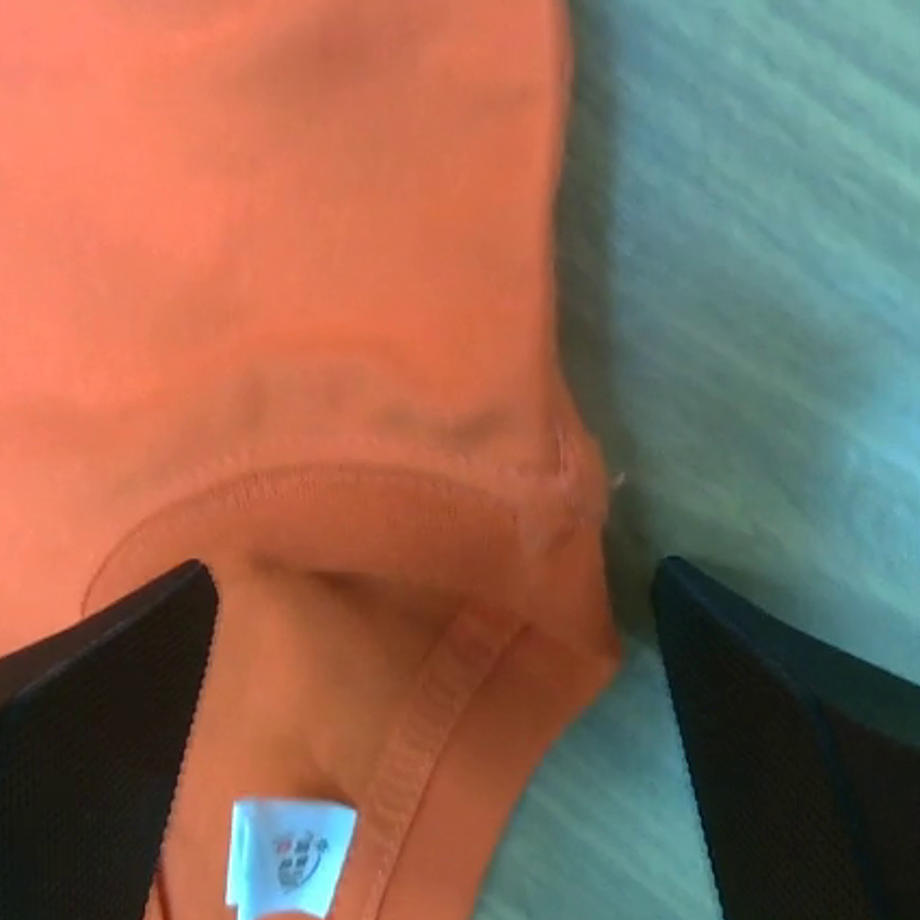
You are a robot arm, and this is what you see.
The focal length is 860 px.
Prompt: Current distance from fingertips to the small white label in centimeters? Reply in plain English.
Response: My estimate: 7.2 cm.

